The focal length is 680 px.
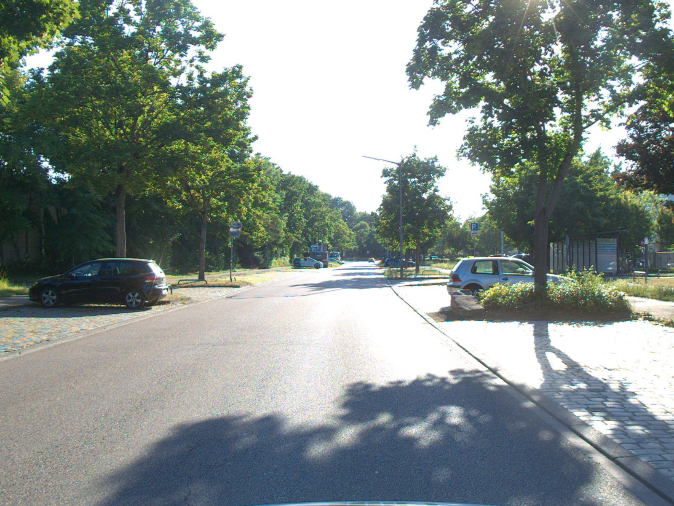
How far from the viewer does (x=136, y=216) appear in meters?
43.7

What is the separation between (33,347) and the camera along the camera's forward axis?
1277 cm

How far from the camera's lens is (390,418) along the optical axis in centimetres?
662

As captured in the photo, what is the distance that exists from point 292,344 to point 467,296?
733cm

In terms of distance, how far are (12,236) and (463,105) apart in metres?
25.6

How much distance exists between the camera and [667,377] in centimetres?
858

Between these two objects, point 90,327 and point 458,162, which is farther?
point 458,162

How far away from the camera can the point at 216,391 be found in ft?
26.2

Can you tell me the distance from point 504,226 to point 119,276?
41.9 meters

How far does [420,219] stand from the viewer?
57528 millimetres

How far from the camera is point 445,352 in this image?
11.4 meters

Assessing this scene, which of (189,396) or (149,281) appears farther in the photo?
(149,281)

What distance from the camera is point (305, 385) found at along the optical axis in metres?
8.29

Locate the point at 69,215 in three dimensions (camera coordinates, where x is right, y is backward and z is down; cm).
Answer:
(-1527, -3907, -203)

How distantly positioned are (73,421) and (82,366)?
3790mm

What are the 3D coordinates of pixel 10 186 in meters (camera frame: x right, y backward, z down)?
(-18.02, -37.75, -3.49)

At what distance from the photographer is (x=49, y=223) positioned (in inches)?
1713

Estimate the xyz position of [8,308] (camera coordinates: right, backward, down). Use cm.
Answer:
(-1009, -2108, 164)

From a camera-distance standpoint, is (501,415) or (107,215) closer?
(501,415)

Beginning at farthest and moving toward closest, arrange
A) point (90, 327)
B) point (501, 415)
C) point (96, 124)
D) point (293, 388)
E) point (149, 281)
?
point (96, 124) → point (149, 281) → point (90, 327) → point (293, 388) → point (501, 415)

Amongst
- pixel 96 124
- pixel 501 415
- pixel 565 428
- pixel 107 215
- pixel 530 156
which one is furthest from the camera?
pixel 107 215

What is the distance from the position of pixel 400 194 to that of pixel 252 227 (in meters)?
26.0

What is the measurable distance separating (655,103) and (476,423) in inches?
469
